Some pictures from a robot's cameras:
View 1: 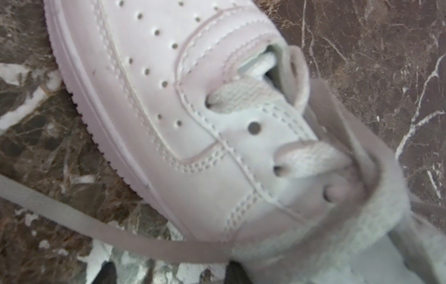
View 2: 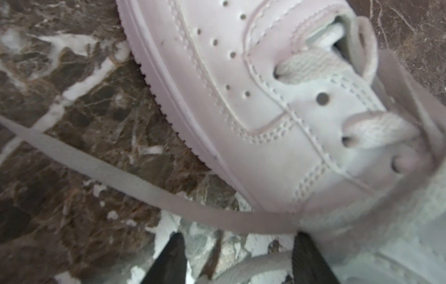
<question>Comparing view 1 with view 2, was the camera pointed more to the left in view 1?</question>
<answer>no</answer>
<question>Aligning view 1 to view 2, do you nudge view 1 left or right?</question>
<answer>right</answer>
